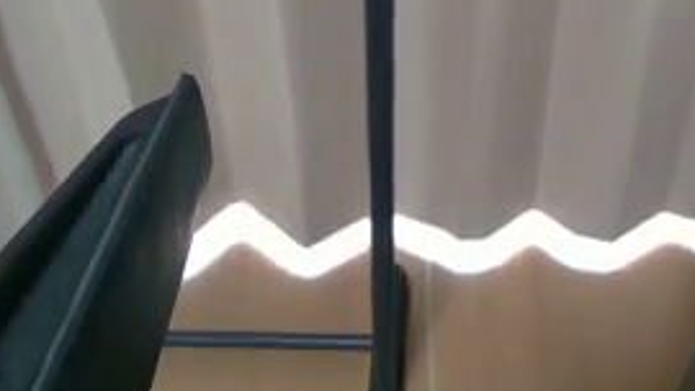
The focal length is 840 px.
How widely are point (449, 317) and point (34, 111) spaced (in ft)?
1.71

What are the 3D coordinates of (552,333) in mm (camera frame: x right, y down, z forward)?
(248, 166, 982)

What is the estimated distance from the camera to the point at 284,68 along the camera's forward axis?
0.88 meters

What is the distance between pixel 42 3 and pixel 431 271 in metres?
0.54

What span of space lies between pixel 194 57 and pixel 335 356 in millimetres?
369

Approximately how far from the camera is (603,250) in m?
1.06

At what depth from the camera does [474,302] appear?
3.354ft

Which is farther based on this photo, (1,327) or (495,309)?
(495,309)

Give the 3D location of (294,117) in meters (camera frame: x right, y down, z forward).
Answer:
(-0.054, -0.086, 0.925)

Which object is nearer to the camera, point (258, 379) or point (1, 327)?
point (1, 327)

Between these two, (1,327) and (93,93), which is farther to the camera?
(93,93)

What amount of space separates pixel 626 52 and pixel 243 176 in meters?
0.46

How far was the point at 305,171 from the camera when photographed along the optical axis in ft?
3.22

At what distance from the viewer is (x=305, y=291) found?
1.04 metres

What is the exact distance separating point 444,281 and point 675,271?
0.985ft

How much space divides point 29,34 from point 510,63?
1.610ft

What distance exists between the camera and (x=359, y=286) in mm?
1042

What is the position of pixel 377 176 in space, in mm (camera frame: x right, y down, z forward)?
(26, -15, 661)

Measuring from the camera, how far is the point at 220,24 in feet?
2.81

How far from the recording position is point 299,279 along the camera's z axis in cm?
105.9

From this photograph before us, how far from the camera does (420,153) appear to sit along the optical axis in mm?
976
